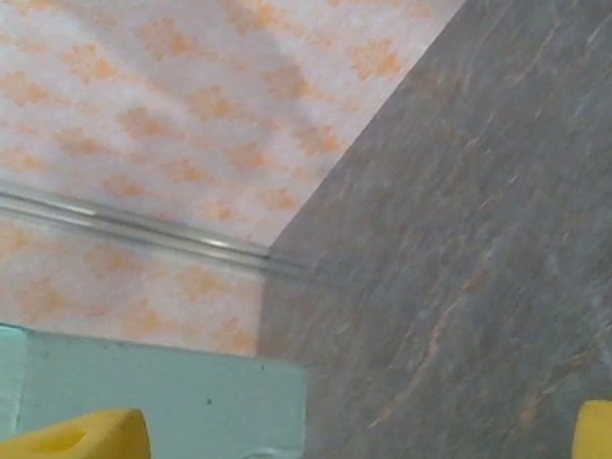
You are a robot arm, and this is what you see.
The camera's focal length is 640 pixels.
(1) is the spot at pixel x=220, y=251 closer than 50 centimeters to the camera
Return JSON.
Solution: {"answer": false}
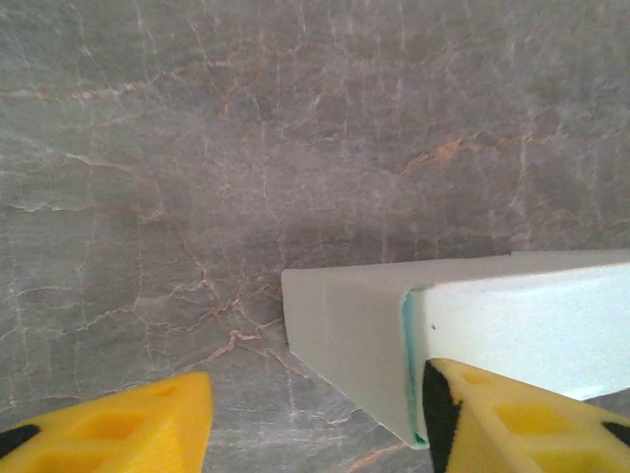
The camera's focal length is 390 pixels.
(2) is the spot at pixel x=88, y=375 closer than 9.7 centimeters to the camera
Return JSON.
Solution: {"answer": false}
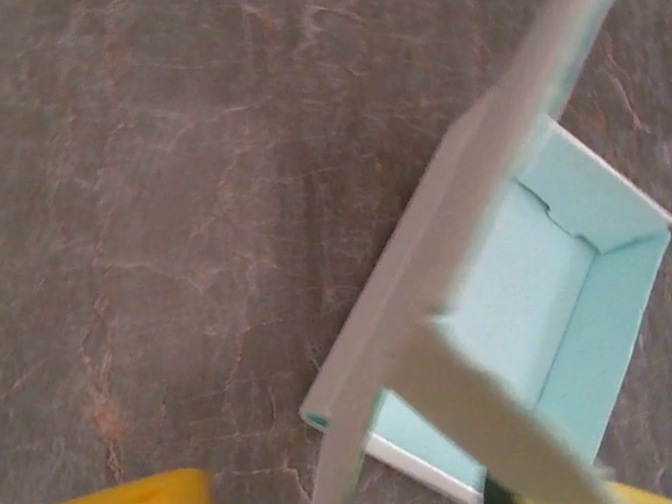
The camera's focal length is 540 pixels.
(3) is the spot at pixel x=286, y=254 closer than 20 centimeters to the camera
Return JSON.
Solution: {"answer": false}
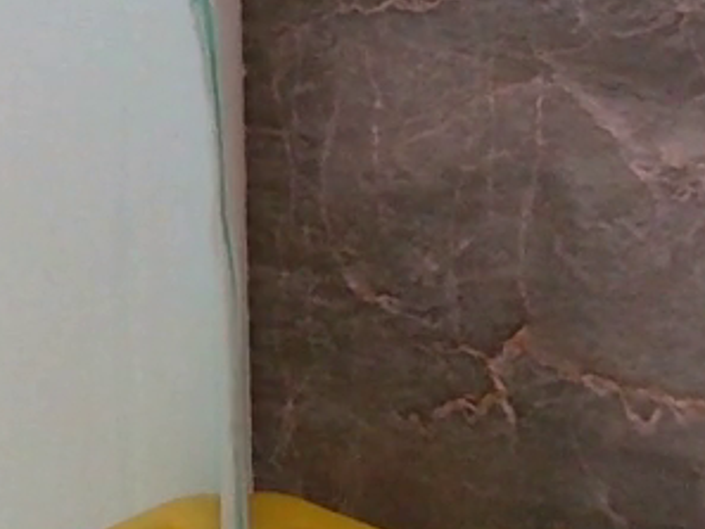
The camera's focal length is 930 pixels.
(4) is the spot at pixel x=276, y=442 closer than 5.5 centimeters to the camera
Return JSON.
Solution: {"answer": false}
